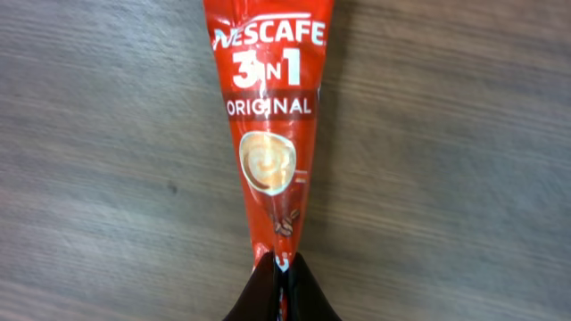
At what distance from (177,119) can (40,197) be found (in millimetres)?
63

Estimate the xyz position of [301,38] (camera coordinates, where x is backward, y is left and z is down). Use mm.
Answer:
(-74, -5, -31)

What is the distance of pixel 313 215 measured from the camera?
0.322 ft

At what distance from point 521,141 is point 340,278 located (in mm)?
72

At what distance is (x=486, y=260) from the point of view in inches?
3.79

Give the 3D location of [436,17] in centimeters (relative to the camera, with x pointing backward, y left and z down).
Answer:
(-8.1, -4.4, -4.0)

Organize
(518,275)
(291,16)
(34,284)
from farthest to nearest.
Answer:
(34,284)
(518,275)
(291,16)

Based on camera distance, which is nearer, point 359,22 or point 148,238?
point 359,22

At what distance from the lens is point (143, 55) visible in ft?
0.30

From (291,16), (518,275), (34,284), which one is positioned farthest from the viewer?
(34,284)

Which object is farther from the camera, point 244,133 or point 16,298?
point 16,298

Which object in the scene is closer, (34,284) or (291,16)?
(291,16)

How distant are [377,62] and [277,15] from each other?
33 millimetres

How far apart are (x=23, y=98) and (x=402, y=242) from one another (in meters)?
0.14

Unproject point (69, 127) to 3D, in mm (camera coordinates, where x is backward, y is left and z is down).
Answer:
(-99, 74, -11)

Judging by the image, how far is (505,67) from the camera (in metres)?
0.08

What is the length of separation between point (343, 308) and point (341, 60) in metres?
0.09

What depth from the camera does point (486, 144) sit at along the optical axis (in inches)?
3.45

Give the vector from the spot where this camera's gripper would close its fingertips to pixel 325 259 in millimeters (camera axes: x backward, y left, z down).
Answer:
(-7, -15, 0)

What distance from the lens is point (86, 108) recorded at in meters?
0.10

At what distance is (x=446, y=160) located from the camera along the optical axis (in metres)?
0.09

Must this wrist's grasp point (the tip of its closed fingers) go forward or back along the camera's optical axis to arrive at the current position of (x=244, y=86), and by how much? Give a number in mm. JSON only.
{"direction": "back", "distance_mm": 19}

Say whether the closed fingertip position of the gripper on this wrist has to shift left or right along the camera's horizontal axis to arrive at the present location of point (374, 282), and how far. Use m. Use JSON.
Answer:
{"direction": "right", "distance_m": 0.033}

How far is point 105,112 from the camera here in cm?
9.7

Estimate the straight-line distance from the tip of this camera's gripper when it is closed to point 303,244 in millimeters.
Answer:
11

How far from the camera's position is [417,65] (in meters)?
0.08

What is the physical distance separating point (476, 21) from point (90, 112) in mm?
123
